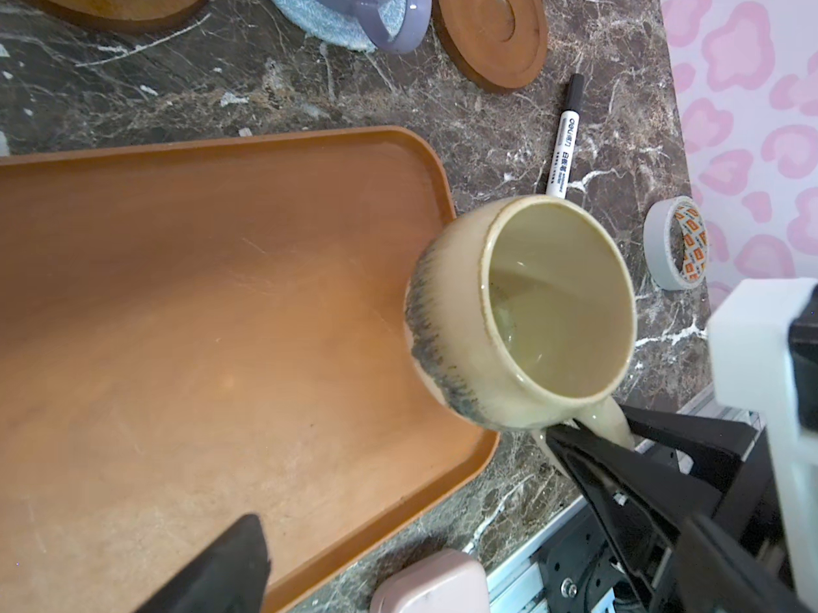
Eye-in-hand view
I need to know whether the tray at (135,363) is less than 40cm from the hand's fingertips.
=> Yes.
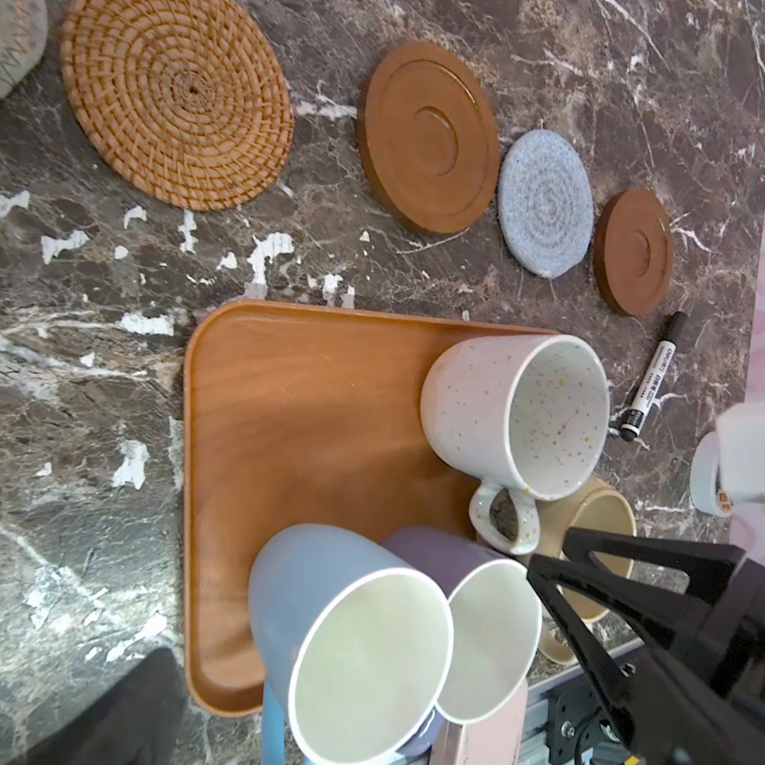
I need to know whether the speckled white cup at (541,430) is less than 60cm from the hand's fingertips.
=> Yes.
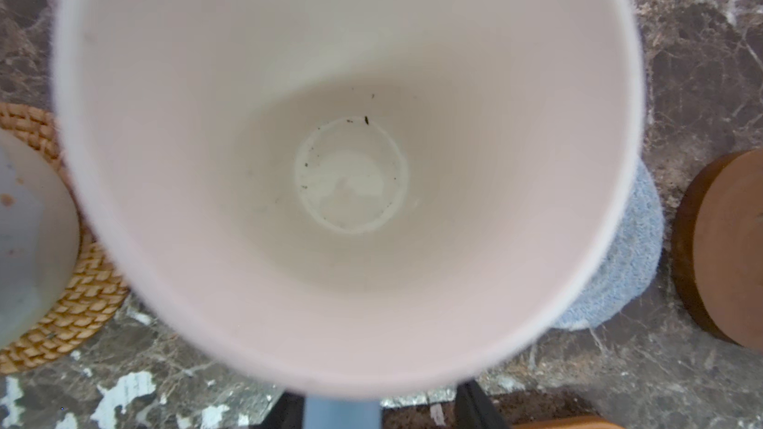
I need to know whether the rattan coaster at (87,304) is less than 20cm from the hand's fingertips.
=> Yes.
